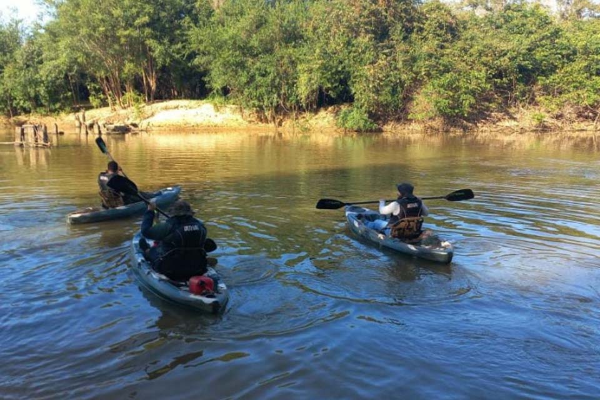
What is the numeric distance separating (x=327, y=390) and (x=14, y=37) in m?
54.0

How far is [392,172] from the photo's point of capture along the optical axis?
1775cm

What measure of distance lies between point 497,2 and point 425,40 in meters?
25.0

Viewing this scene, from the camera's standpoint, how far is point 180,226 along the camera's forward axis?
6.00 metres

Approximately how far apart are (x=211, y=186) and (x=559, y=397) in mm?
11491

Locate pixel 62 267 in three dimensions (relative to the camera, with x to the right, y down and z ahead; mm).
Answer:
(-3599, 1020, 7551)

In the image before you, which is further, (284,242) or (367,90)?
(367,90)

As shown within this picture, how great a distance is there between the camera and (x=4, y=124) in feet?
152

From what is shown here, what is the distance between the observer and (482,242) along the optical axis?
895 centimetres

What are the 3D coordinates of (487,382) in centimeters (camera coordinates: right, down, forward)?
(169, 164, 448)

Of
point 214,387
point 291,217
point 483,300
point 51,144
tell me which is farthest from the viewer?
point 51,144

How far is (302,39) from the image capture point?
125 ft

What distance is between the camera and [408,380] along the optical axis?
4496mm

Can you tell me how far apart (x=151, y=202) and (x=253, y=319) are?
8.23 ft

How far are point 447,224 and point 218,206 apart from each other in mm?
5273

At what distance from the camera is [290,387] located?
4.41m

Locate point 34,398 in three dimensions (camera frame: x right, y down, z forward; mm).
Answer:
(-2252, 1684, 4223)

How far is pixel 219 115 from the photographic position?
40.7 metres

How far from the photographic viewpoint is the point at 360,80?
1400 inches

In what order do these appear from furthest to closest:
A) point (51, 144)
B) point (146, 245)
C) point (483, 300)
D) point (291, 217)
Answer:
point (51, 144)
point (291, 217)
point (146, 245)
point (483, 300)

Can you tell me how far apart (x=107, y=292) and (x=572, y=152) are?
2308cm

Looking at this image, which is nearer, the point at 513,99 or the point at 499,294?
the point at 499,294

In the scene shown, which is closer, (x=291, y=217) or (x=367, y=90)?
(x=291, y=217)
